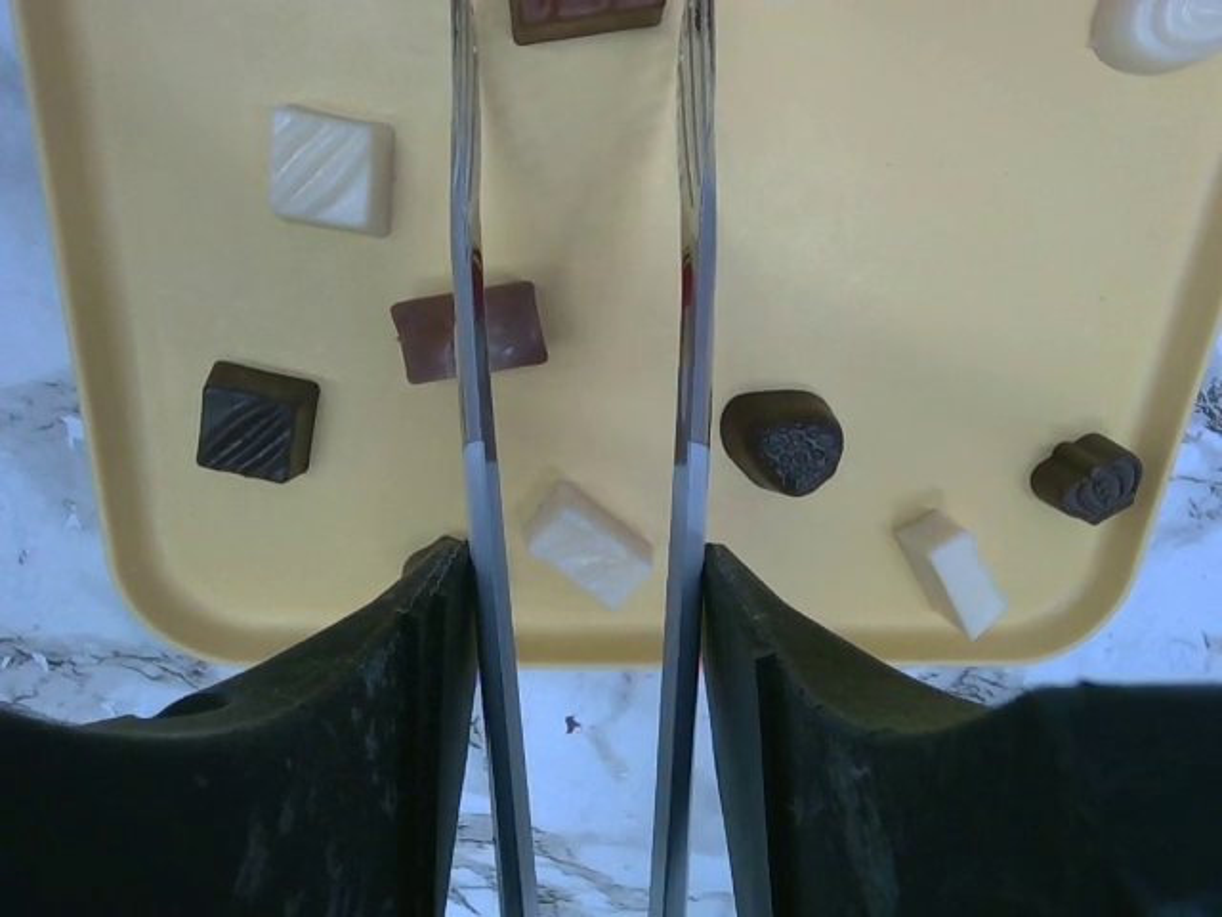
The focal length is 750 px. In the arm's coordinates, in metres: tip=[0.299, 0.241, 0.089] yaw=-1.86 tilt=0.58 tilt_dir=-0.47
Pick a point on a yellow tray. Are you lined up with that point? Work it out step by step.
Yellow tray: at (898, 230)
Going straight down, the gripper lands at: (570, 458)
Error right in the image ~ 0.092 m
Error up in the image ~ 0.062 m
Image right, in the arm's axes = (cos(yaw), sin(yaw)) = (cos(-1.86), sin(-1.86)) = (-0.285, -0.958)
Image up, in the arm's axes = (-sin(yaw), cos(yaw)) = (0.958, -0.285)
Move = error right * image right + error up * image up = 0.092 * (-0.285, -0.958) + 0.062 * (0.958, -0.285) = (0.033, -0.106) m
Goal = tip + move = (0.299, 0.241) + (0.033, -0.106) = (0.332, 0.135) m
Distance to move = sqrt(0.033**2 + (-0.106)**2) = 0.111 m
Lined up (within 0.02 m)? 0.111 >= 0.02, so no
